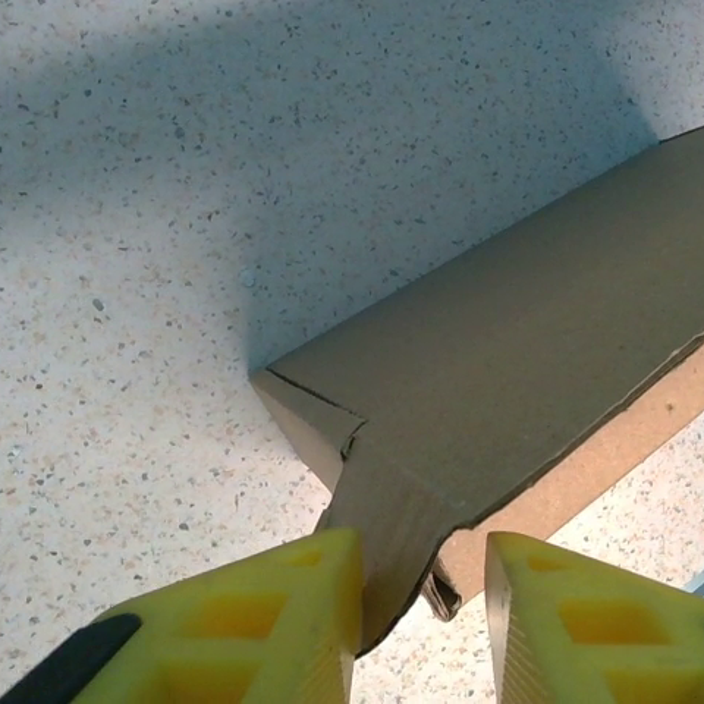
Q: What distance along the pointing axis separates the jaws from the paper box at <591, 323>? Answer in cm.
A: roughly 5.0 centimetres
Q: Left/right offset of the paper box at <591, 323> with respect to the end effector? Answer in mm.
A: 37 millimetres right
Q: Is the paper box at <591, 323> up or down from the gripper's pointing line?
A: up
